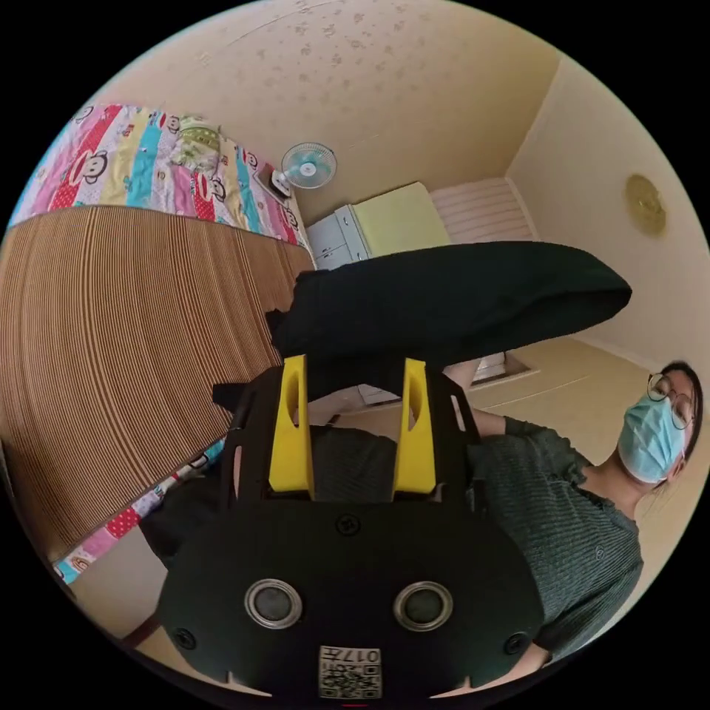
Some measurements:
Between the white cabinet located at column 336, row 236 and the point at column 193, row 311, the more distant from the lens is the white cabinet located at column 336, row 236.
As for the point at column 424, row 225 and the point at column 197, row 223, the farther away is the point at column 424, row 225.
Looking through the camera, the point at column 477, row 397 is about 1.75 m away.
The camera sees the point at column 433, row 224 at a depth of 1.96 m.
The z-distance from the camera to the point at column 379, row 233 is 2.11 m.
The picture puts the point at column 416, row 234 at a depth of 2.04 m.
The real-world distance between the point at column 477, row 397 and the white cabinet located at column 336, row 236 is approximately 2.30 m.
